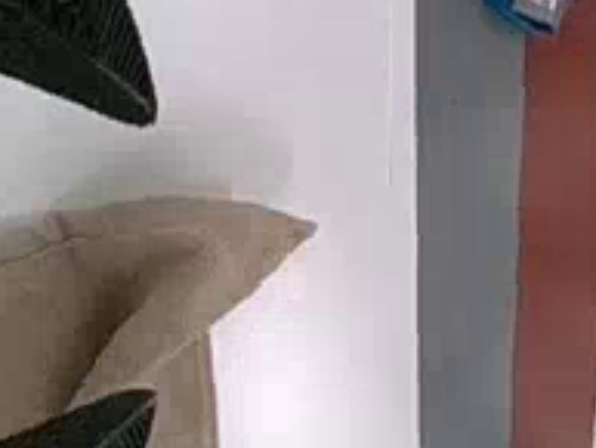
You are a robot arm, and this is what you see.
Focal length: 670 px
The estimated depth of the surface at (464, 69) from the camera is 185 centimeters.
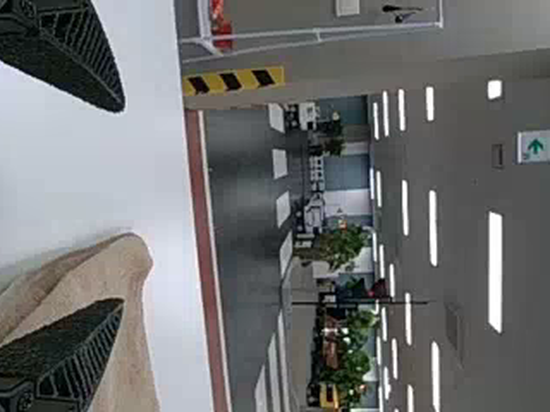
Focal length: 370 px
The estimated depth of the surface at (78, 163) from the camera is 34 centimeters.
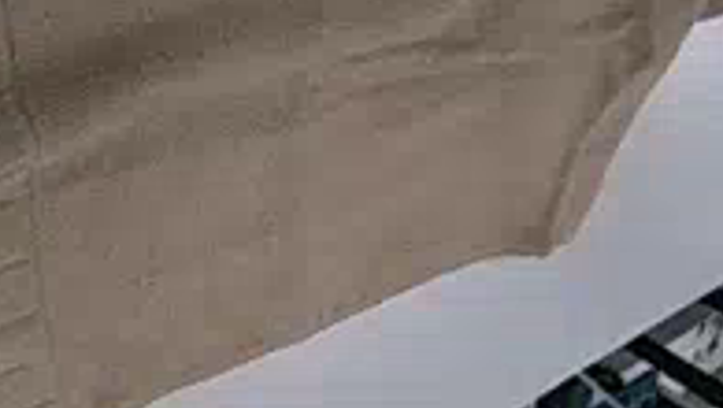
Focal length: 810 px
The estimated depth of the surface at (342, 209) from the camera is 45 centimeters.
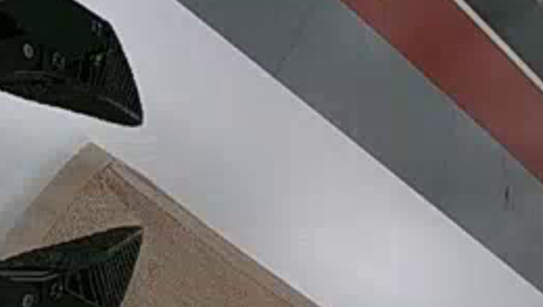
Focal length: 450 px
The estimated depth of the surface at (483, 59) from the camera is 256 centimeters.
